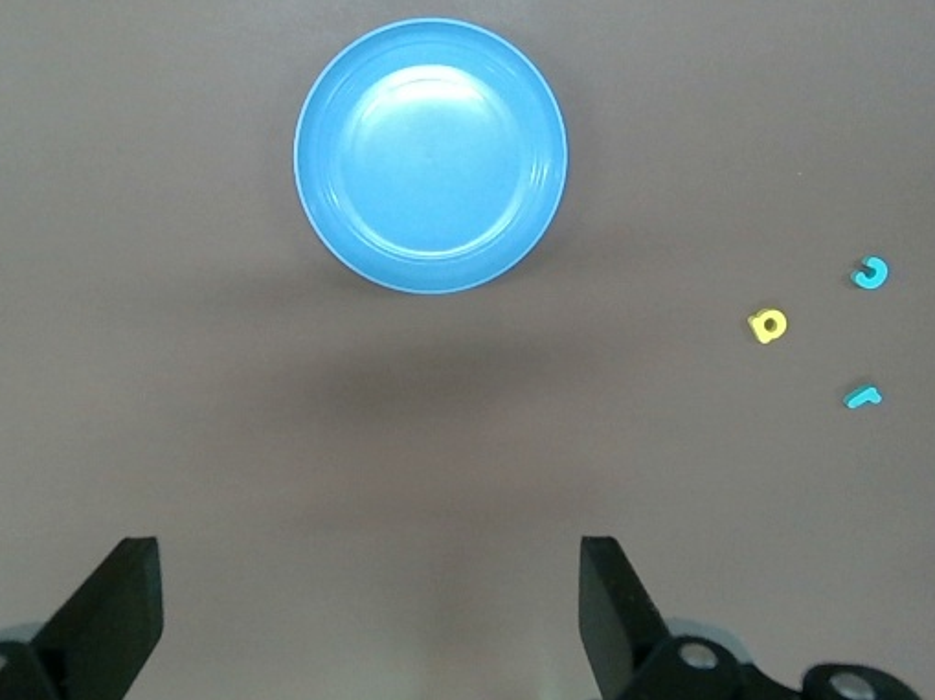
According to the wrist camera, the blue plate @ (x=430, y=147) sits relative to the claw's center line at 13.1 centimeters up.
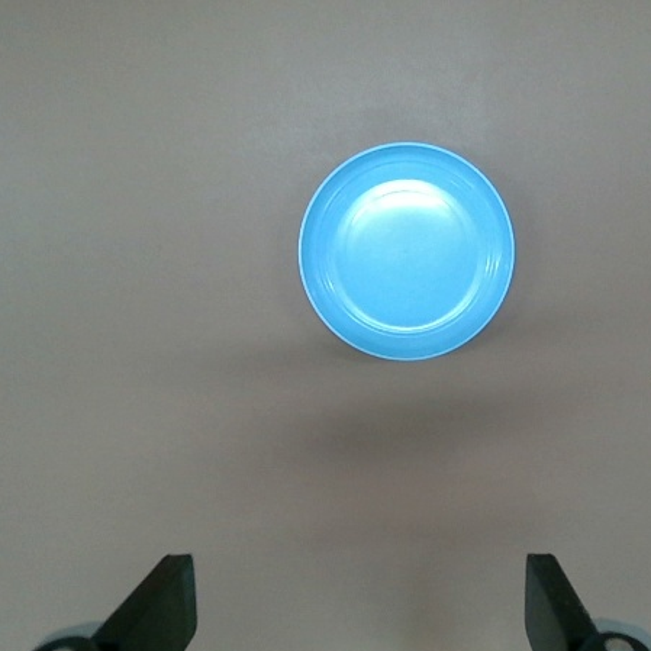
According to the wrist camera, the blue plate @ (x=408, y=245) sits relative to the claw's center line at 13.2 centimeters up.
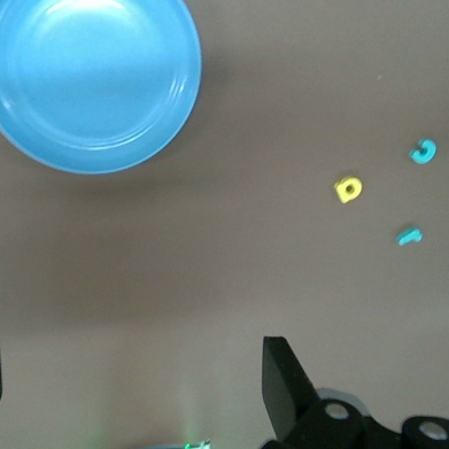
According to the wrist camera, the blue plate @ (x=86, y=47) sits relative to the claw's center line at 15.9 centimeters up.
